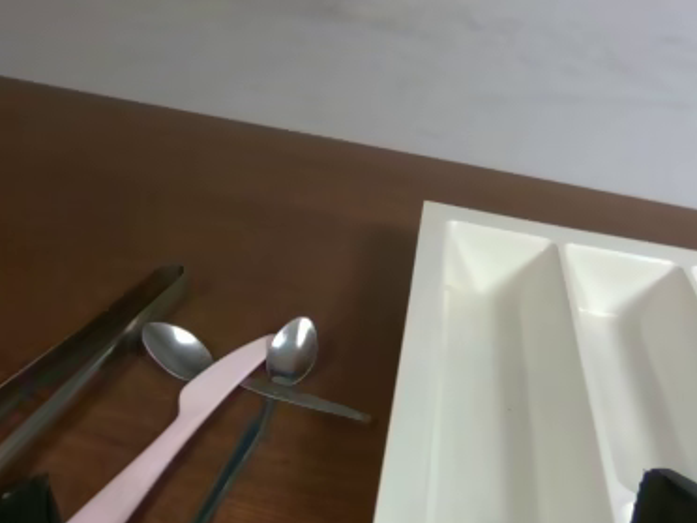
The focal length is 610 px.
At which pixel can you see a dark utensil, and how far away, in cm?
(231, 471), 28.0 cm

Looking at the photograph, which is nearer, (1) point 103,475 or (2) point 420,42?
(1) point 103,475

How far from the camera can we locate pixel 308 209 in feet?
1.632

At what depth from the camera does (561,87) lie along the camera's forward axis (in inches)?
21.89

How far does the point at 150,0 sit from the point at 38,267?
1.047 ft

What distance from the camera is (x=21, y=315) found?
35.3 centimetres

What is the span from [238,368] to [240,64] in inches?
14.68

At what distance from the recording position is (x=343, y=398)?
1.075 ft

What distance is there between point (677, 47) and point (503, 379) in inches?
13.98

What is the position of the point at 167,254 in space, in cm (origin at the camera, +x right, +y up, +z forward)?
(-12.5, 0.5, 42.1)

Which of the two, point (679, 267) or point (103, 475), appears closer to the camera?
point (103, 475)

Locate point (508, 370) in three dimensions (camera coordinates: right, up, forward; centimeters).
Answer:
(9.6, -6.6, 36.3)

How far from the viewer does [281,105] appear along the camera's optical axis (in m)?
0.617

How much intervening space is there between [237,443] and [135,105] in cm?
45.4

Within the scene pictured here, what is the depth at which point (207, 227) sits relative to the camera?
45.5 cm

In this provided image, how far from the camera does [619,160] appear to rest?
577mm

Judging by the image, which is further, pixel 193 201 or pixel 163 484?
pixel 193 201

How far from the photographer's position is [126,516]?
0.826ft
